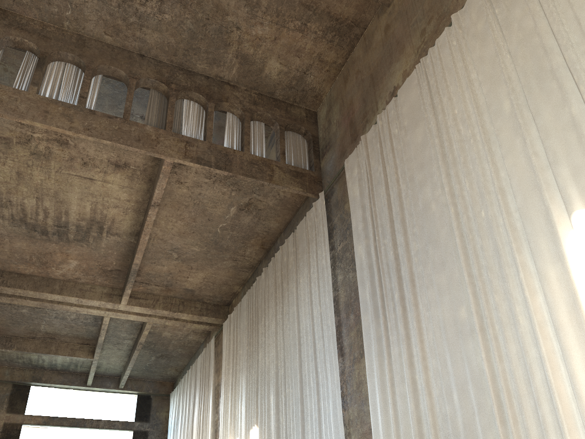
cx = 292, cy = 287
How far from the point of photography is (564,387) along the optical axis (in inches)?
196

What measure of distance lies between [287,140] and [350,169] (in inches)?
117

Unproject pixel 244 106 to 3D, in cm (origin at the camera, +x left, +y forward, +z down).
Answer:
(113, 1194, -431)

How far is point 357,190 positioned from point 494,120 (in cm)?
350

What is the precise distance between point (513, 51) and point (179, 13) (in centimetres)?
720

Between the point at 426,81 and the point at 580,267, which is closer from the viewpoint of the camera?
the point at 580,267

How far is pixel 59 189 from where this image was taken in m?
12.0

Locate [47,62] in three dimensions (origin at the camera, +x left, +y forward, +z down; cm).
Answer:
(505, 1036, -465)

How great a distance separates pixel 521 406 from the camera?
17.5 feet

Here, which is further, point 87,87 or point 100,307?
point 100,307

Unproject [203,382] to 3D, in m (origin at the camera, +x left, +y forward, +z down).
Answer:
(3.27, 18.50, 3.51)

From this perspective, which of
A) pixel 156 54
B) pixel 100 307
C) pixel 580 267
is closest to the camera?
pixel 580 267

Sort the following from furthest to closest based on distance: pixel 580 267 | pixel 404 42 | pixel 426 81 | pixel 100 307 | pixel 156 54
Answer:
pixel 100 307 > pixel 156 54 > pixel 404 42 > pixel 426 81 > pixel 580 267

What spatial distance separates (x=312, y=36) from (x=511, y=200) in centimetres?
708

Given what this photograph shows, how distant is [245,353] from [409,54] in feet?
28.7

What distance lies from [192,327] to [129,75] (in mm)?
9273

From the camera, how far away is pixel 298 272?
11.8 m

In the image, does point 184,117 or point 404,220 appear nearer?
point 404,220

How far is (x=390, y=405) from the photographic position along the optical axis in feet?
24.4

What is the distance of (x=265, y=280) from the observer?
13924 mm

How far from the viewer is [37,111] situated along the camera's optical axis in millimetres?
9526

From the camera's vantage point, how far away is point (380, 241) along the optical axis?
8.62 m

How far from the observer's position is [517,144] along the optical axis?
239 inches
